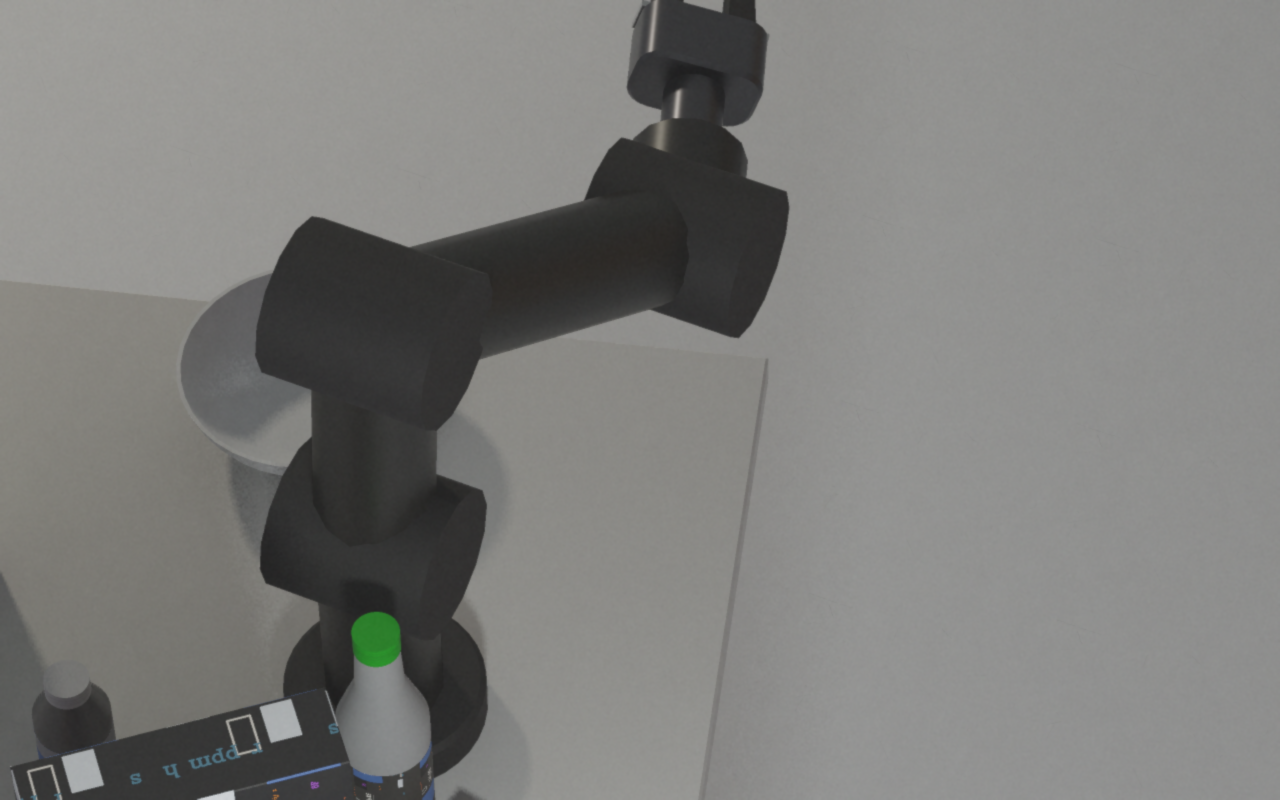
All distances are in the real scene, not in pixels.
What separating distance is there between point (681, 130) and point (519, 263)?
22.3 cm

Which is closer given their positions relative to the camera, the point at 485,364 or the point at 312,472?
the point at 312,472

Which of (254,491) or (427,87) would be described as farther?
(427,87)

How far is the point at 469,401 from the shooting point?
11.960 feet

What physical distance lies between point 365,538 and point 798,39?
1552 millimetres

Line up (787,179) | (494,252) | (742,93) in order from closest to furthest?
1. (494,252)
2. (742,93)
3. (787,179)

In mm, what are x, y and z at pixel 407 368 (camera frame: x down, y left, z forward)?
(-19, 139, 3137)

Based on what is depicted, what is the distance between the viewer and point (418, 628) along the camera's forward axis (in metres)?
3.295

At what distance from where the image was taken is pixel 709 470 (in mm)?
3607

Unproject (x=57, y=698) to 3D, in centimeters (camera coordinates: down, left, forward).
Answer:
(19.1, 37.3, 334.8)

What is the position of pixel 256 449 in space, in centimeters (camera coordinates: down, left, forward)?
(3.4, 26.5, 361.1)

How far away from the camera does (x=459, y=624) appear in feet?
11.451

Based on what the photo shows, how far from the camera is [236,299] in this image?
3641mm

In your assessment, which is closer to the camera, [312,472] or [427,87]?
[312,472]

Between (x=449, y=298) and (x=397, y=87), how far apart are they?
1.586 metres

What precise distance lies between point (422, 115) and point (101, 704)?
4.575 feet

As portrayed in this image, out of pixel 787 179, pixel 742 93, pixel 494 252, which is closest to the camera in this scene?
pixel 494 252

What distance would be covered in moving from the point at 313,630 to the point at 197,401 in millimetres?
213

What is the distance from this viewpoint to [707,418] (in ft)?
11.927

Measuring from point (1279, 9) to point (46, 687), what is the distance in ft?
5.868

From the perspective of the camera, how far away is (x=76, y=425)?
11.923 feet

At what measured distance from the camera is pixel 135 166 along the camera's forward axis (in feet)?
15.260

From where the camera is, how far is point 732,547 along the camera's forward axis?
3.567m
